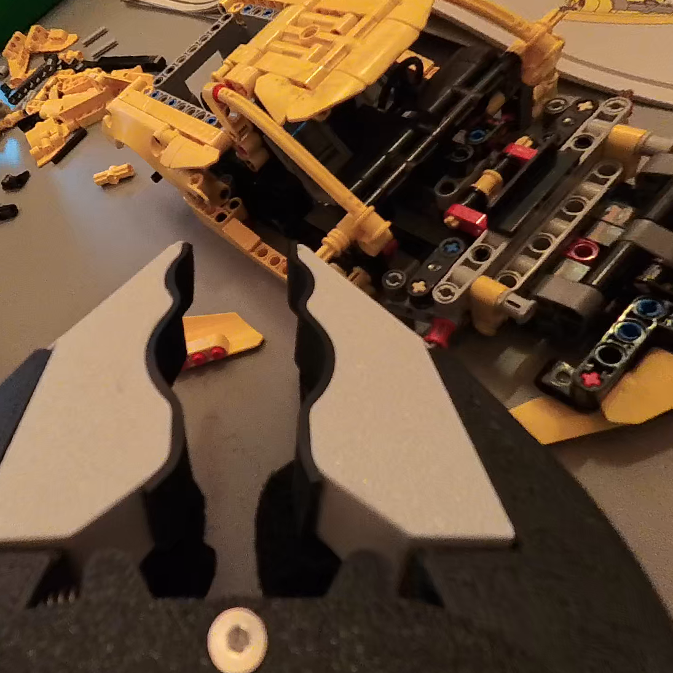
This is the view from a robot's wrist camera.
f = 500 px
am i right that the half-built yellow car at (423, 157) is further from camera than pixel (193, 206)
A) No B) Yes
A

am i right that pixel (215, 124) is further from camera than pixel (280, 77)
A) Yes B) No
A

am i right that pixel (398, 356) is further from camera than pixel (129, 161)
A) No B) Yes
A

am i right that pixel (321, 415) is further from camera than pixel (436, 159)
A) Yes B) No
B

